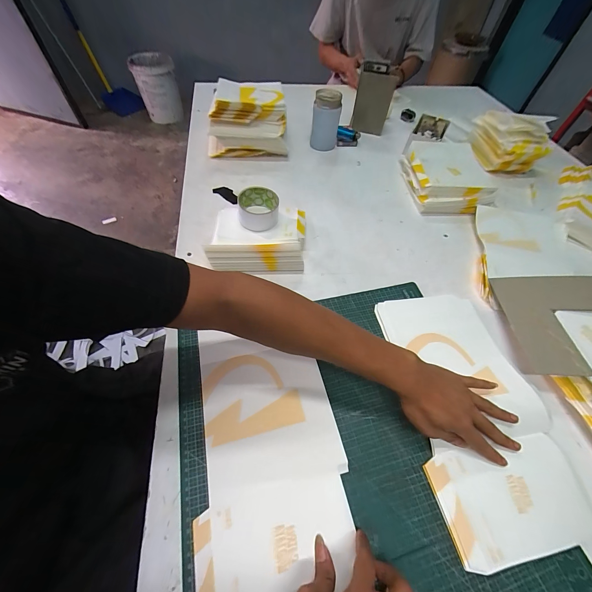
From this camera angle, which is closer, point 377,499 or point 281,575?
point 281,575

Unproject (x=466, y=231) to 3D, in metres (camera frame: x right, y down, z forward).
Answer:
(0.396, -0.150, 0.617)

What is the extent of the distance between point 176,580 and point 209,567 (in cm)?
3.7

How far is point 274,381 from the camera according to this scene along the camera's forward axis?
397 mm

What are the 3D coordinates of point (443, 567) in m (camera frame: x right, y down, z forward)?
(0.166, 0.305, 0.298)

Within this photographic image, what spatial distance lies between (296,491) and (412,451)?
16.4 cm

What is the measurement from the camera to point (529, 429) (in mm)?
378

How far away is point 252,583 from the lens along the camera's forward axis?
10.90 inches

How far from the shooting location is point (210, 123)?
0.707 meters

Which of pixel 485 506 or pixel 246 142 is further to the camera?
pixel 246 142

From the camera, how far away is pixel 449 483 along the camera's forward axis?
1.097ft

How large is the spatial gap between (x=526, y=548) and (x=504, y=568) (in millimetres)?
37

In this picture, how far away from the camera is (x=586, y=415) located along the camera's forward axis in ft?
1.259

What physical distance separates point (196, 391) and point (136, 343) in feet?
3.091

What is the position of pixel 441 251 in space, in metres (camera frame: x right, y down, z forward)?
(0.319, -0.099, 0.585)

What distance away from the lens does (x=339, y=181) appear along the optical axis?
2.390ft

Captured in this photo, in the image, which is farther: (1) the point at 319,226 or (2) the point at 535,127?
(2) the point at 535,127

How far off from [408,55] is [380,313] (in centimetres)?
132.3

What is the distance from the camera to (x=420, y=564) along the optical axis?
298 millimetres

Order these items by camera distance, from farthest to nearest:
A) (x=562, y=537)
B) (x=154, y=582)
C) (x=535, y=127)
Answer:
(x=535, y=127)
(x=562, y=537)
(x=154, y=582)

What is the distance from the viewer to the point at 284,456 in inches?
13.32

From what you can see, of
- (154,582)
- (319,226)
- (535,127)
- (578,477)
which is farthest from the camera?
(535,127)

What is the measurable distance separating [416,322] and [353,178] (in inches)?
17.92
